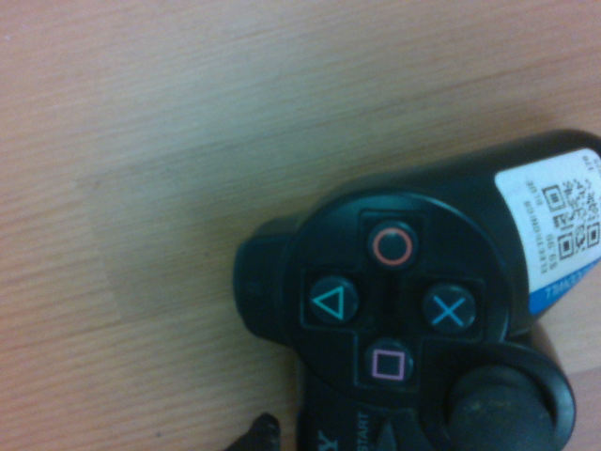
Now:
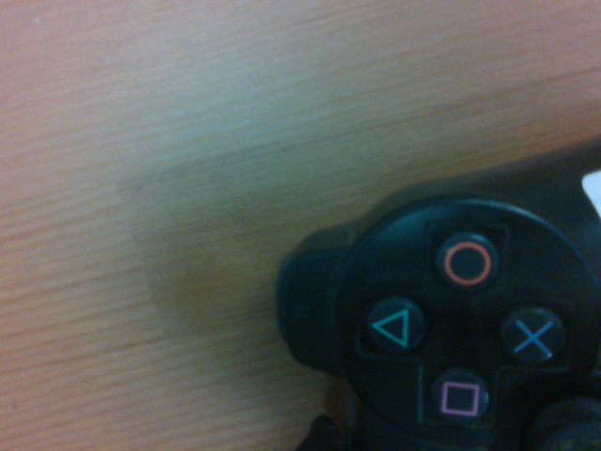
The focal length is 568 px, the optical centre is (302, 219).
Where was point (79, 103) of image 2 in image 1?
[41, 107]
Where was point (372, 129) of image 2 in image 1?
[308, 129]
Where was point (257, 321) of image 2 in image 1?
[209, 305]
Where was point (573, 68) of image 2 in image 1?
[482, 74]
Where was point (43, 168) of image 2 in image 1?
[9, 166]
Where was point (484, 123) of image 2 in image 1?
[406, 123]
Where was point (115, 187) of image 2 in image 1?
[74, 183]
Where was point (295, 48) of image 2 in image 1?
[236, 57]
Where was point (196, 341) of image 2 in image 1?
[153, 325]
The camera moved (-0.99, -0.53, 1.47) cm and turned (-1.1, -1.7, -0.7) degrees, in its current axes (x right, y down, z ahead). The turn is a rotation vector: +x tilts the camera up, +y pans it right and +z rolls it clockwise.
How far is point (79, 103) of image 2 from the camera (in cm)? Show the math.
In image 1: (41, 107)
Lens distortion: small
Without the rotation = (41, 107) rotated by (1.1, 1.7, 0.7) degrees = (62, 94)
Shift in x = 62 - 79 = -17 px
Pixels from centre = 62 - 302 = -240 px
Depth = (focal length · move right - pixels from centre · move ahead) / shift = (568 · (-0.99) - (-240) · 1.47) / (-17) = (-562.32 - (-352.8)) / (-17) = -209.52 / (-17) = 12.3 cm
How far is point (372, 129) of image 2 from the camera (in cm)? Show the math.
In image 1: (308, 129)
Lens distortion: small
Without the rotation = (308, 129) rotated by (1.1, 1.7, 0.7) degrees = (326, 118)
Shift in x = 326 - 372 = -46 px
Pixels from centre = 326 - 302 = 24 px
Depth = (focal length · move right - pixels from centre · move ahead) / shift = (568 · (-0.99) - 24 · 1.47) / (-46) = (-562.32 - 35.28) / (-46) = -597.6 / (-46) = 13.0 cm
